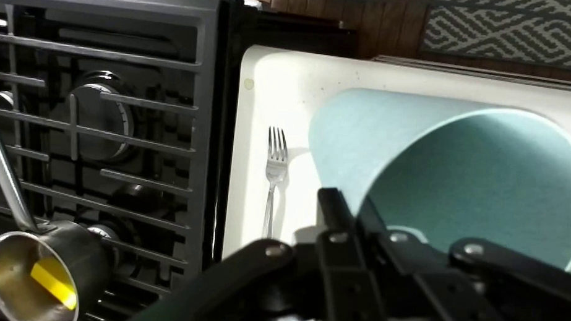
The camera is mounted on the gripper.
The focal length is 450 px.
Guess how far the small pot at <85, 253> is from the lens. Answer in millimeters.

585 millimeters.

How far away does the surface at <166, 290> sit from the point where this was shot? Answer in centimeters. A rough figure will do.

Somewhere near 63 centimeters.

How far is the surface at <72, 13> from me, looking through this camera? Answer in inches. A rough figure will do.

That's 23 inches.

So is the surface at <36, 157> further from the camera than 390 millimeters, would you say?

yes

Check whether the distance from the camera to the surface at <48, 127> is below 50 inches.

yes

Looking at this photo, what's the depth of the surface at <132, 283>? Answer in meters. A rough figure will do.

The camera is 0.65 meters from the surface at <132, 283>.

